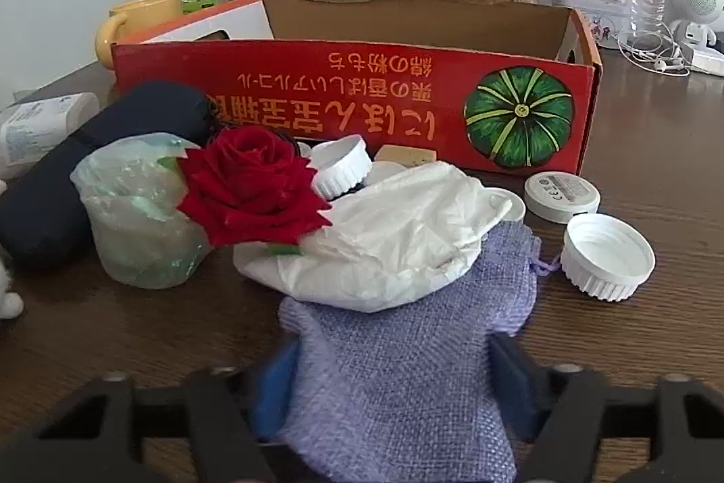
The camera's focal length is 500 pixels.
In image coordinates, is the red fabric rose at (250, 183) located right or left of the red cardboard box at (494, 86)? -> left
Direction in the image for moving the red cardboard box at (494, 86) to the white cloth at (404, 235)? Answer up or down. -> down
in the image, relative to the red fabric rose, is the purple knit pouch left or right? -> right
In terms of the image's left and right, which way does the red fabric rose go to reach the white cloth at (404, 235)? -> right
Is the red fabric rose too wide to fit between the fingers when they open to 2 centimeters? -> Yes.
